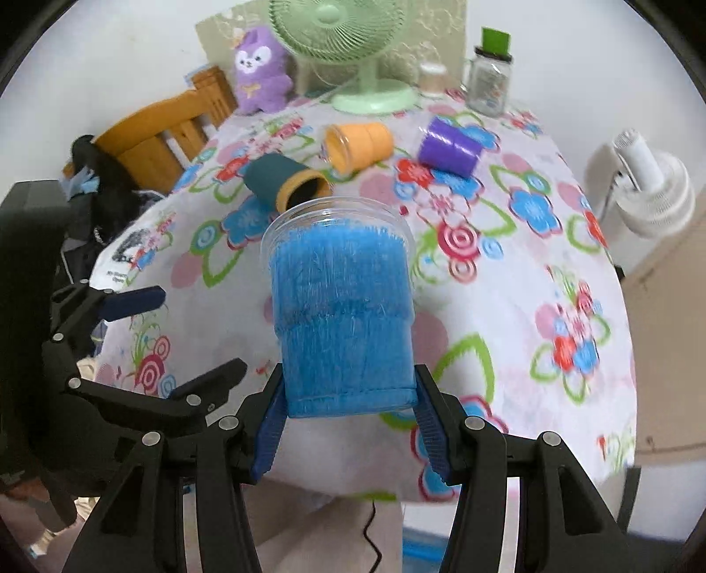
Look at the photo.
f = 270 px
Query: Estimate the distance from the camera to the spot at pixel (x=326, y=452). Use cm.
Result: 20.4 cm
Query: How much distance separates the camera from the spot at pixel (x=180, y=103)? Use cm.
Result: 46.9 cm
Query: What distance separates the spot at pixel (x=437, y=512) from the camera? Use cm.
Result: 22.0 cm
